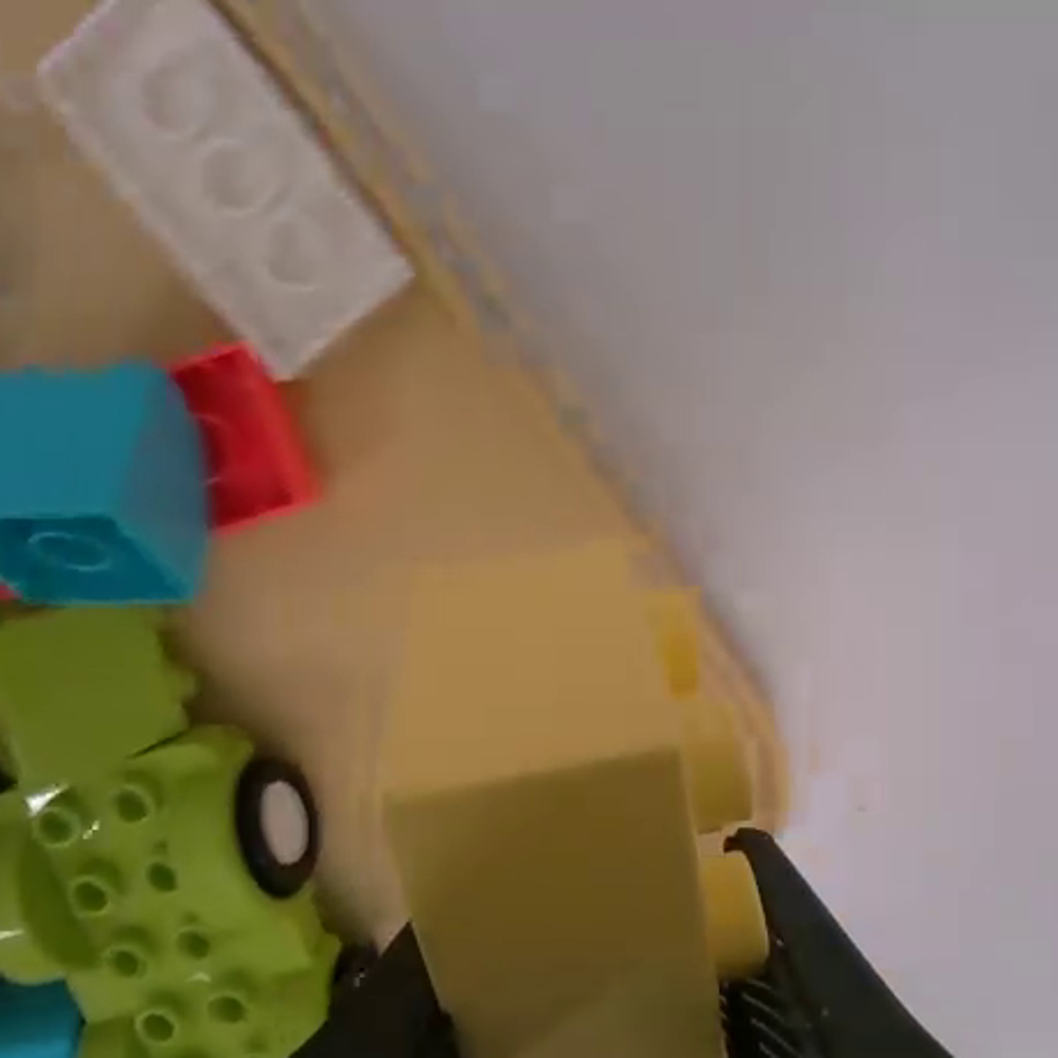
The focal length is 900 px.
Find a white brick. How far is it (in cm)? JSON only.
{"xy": [233, 187], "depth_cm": 15.5}
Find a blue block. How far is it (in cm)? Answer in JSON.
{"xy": [72, 485], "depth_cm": 13.7}
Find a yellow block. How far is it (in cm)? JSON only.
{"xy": [556, 865], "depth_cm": 5.5}
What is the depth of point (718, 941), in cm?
7.0
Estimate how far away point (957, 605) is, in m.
0.185
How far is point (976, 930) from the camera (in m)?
0.202
